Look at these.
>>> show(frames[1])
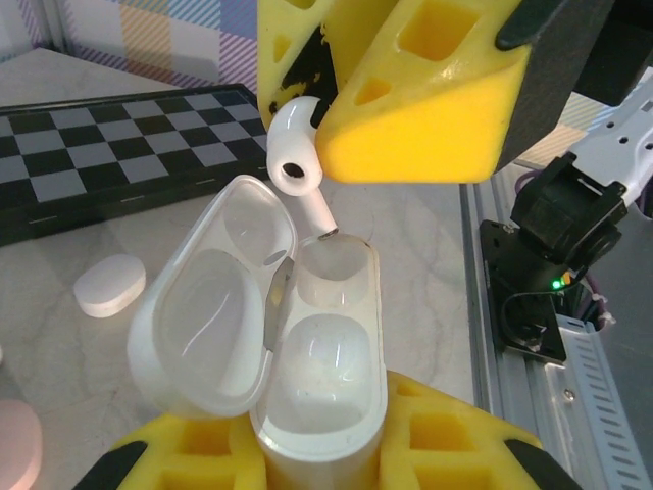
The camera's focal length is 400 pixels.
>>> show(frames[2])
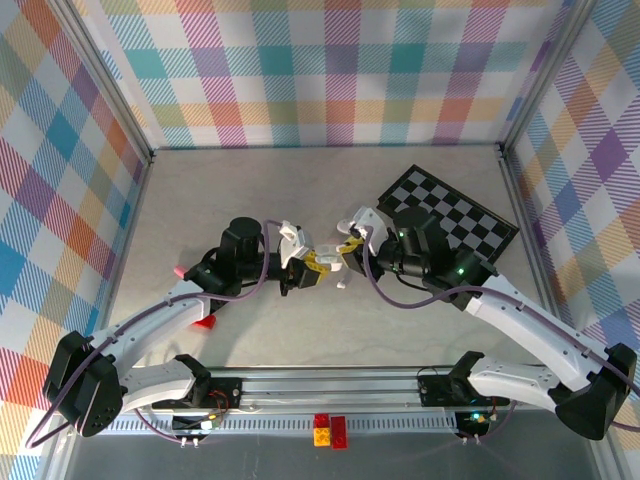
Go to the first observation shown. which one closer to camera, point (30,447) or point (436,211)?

point (30,447)

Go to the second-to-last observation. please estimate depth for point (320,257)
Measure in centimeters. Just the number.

8.6

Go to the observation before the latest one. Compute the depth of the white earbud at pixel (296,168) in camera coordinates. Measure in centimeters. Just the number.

8.1

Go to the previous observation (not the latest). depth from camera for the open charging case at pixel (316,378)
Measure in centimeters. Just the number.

6.7

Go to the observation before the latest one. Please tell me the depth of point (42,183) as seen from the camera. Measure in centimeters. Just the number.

37.5

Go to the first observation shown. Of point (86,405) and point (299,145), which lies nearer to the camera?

point (299,145)

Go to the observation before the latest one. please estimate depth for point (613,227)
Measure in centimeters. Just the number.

34.1

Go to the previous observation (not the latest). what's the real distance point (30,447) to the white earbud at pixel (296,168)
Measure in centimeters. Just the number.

27.0

